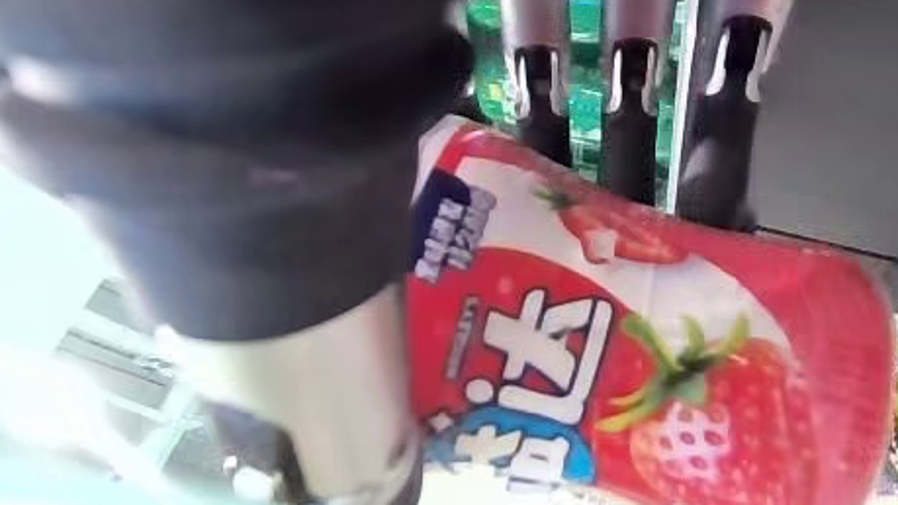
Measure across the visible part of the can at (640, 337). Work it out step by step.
Real span ≈ 4.6 cm
Opposite edges: (592, 486), (678, 222)
Span in pixels = √((678 - 592)² + (486 - 222)²) = 278 px
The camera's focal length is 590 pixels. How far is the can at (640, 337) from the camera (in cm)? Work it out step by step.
Depth = focal length · real span / span in pixels = 590 · 4.6 / 278 = 9.8 cm
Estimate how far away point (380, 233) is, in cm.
6.8
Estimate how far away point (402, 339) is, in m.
0.078
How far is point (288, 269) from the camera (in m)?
0.064
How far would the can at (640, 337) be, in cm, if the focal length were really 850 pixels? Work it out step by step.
Depth = focal length · real span / span in pixels = 850 · 4.6 / 278 = 14.1 cm
